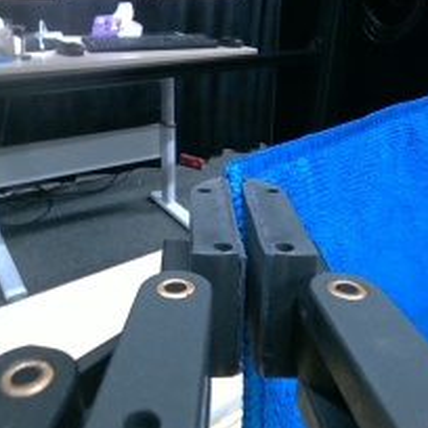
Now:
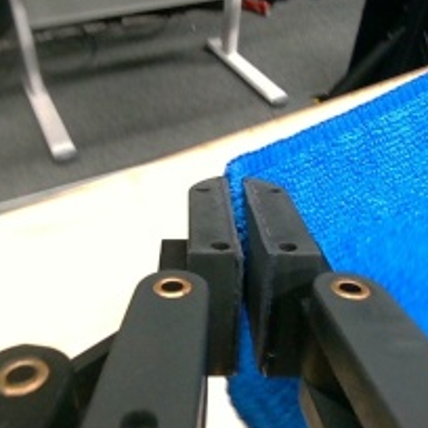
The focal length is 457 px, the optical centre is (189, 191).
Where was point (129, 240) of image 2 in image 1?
[38, 332]
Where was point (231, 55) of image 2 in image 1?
[170, 204]
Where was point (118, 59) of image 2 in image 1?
[71, 212]
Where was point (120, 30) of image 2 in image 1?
[74, 187]
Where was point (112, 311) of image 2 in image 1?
hidden
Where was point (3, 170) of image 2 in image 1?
out of view
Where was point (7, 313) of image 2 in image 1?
out of view
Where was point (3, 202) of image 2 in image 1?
out of view
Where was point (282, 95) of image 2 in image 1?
hidden
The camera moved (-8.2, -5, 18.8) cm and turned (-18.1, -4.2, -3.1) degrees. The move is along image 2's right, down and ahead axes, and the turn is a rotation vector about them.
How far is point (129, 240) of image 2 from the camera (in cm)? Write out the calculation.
In image 1: (38, 332)
Lens distortion: small
With the camera's turn undone = (38, 332) rotated by (18.1, 4.2, 3.1) degrees = (77, 175)
Parallax in y = 175 - 240 = -65 px
Pixels from centre = 175 - 191 = -16 px
Depth = (focal length * move down - pixels from centre * move ahead) / parallax = (457 * (-5) - (-16) * 18.8) / (-65) = (-2285 - (-300.8)) / (-65) = -1984.2 / (-65) = 30.5 cm
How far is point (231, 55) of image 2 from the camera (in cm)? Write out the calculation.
In image 1: (170, 204)
Lens distortion: small
With the camera's turn undone = (170, 204) rotated by (18.1, 4.2, 3.1) degrees = (207, 56)
Parallax in x = 207 - 231 = -24 px
Pixels from centre = 207 - 189 = 18 px
Depth = (focal length * move right - pixels from centre * move ahead) / parallax = (457 * (-8.2) - 18 * 18.8) / (-24) = (-3747.4 - 338.4) / (-24) = -4085.8 / (-24) = 170.2 cm
